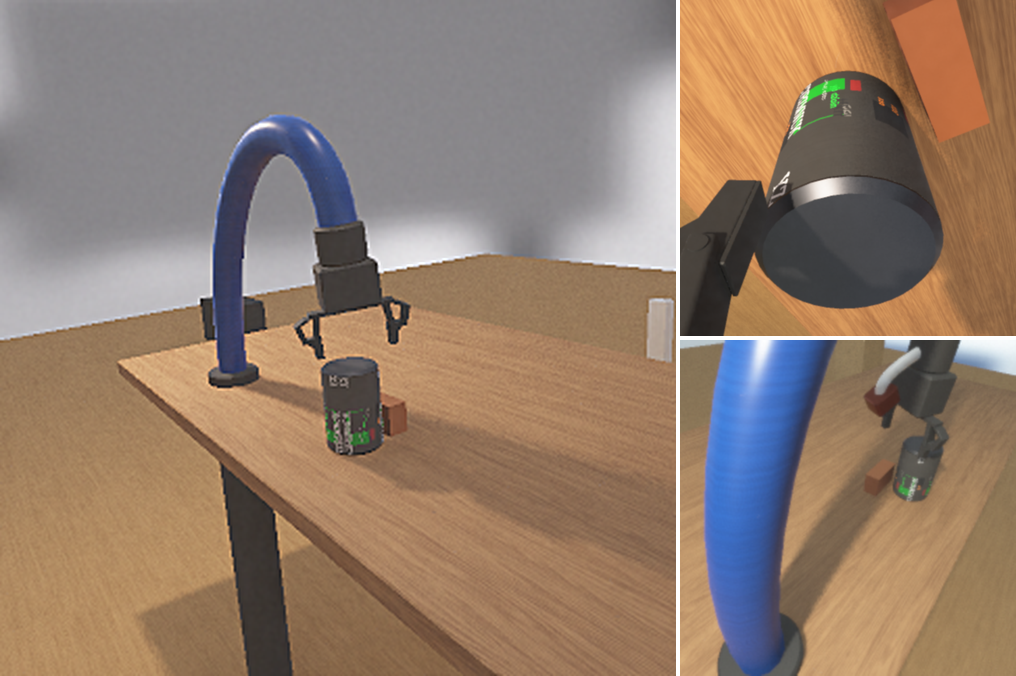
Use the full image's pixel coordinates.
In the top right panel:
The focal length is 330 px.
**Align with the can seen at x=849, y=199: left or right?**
Left.

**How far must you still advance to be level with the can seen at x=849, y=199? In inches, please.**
About 0.2 inches.

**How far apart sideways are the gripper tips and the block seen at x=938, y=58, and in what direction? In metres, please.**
Right 0.020 metres.

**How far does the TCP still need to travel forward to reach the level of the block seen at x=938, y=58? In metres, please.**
About 0.077 metres.

